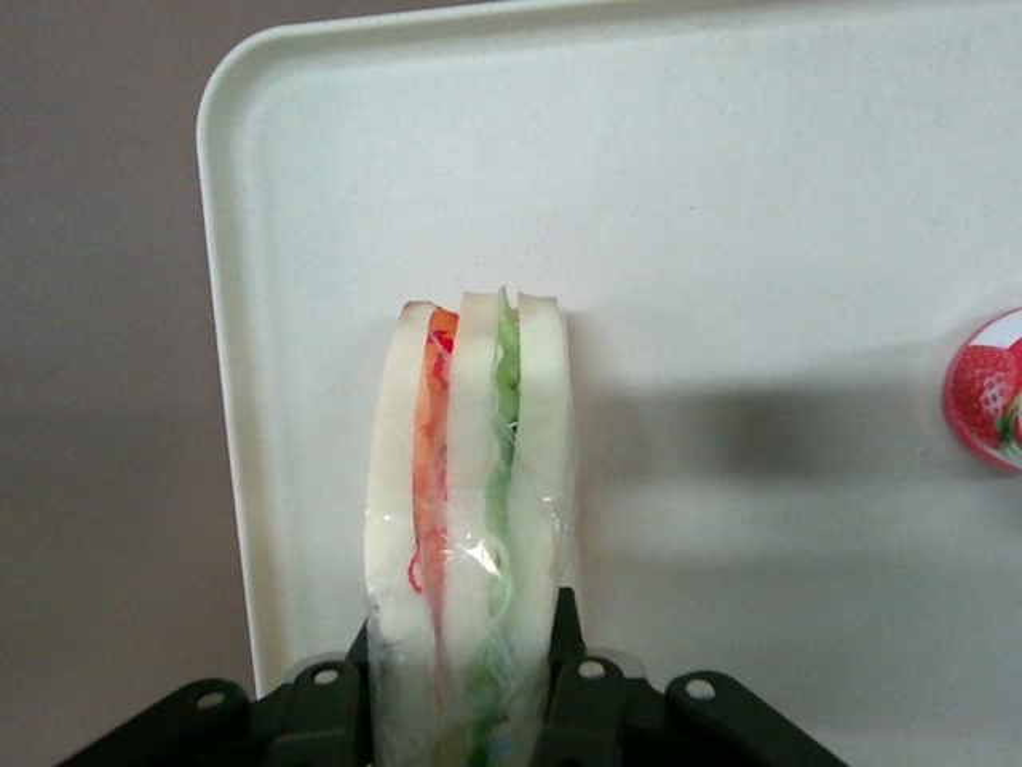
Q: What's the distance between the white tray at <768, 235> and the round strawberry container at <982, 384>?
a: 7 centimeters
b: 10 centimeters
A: a
